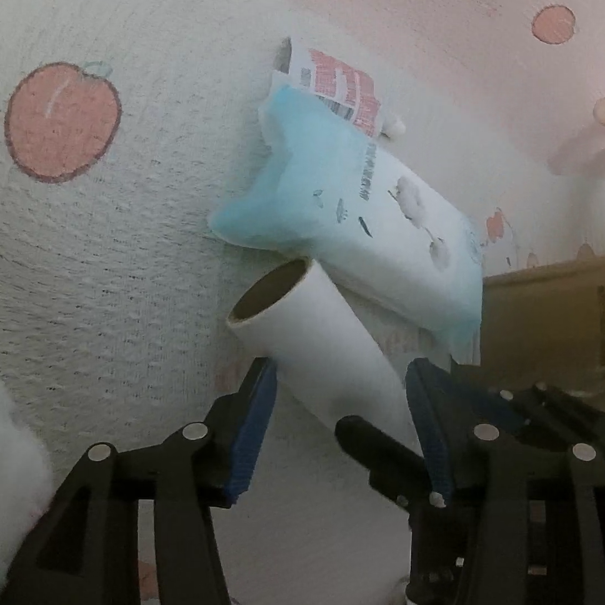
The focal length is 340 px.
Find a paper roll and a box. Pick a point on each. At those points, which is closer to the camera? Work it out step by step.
Paper roll: pixel (327, 348), depth ≈ 12.0 cm
Box: pixel (587, 314), depth ≈ 18.8 cm
Compare the depths: 12.0 < 18.8
Closer to the camera: paper roll
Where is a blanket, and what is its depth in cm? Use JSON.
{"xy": [94, 254], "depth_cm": 9.6}
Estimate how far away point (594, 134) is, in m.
0.386
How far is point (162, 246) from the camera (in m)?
0.115
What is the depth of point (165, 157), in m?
0.116
